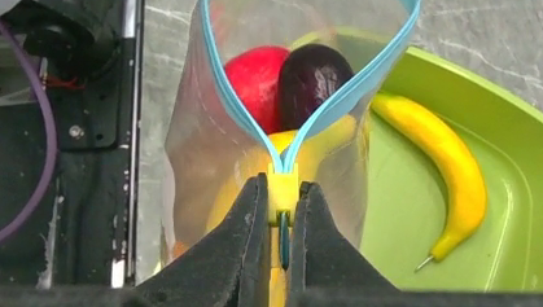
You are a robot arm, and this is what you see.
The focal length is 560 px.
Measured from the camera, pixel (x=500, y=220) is 0.508 m away.
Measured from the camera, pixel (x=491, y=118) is 0.492 m away.
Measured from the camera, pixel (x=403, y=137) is 0.533 m away.
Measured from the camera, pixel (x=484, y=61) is 0.563 m away.
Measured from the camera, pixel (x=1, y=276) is 0.499 m away.
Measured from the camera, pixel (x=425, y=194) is 0.517 m away.
